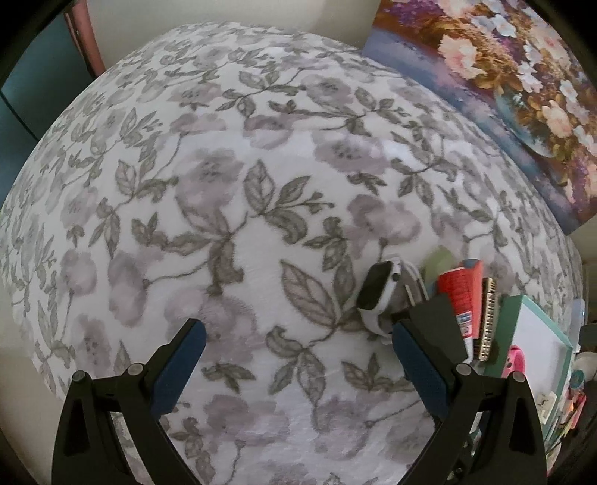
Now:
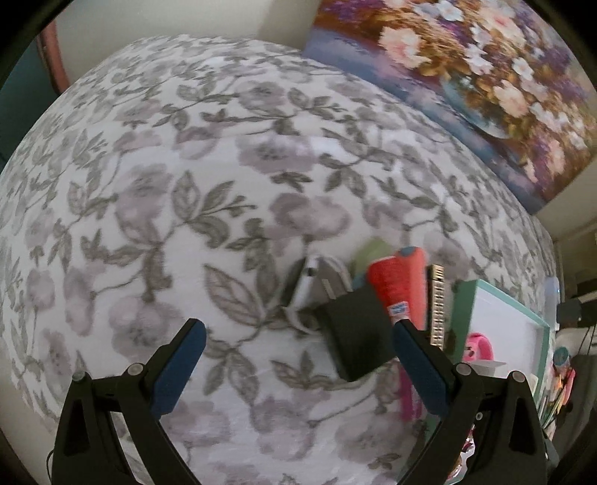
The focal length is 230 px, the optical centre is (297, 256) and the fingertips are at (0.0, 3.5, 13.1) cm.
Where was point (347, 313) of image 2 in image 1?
[423, 319]
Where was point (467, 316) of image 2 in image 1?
[511, 330]
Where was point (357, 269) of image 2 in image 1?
[426, 276]
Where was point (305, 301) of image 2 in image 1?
[387, 305]
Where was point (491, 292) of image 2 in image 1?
[531, 308]
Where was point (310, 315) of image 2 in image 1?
[387, 318]
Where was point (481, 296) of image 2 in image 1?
[523, 312]
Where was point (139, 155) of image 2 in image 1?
[203, 138]
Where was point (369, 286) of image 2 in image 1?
[443, 295]
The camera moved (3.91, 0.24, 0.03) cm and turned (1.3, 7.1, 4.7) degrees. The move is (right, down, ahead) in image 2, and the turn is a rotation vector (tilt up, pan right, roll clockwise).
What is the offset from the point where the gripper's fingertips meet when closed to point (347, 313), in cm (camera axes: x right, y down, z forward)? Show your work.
In image 1: (423, 319)
Lens distortion: too large to triangulate
Depth ≈ 13.0 cm
Right of the camera ≈ 2.9 cm
Down from the camera ≈ 3.4 cm
From the fingertips = (right, down, depth) − fingertips = (2.9, 3.4, 13.0) − (0.0, 3.5, 13.1) = (2.9, -0.1, -0.1) cm
Would the fingertips close on that exact spot? maybe
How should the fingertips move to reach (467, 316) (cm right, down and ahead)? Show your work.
In image 1: (511, 330)
Lens distortion: too large to triangulate
Depth ≈ 16.8 cm
Right of the camera ≈ 16.2 cm
Down from the camera ≈ 5.8 cm
From the fingertips = (right, down, depth) − fingertips = (16.2, 5.8, 16.8) − (0.0, 3.5, 13.1) = (16.2, 2.3, 3.7) cm
Would the fingertips close on that exact spot? no
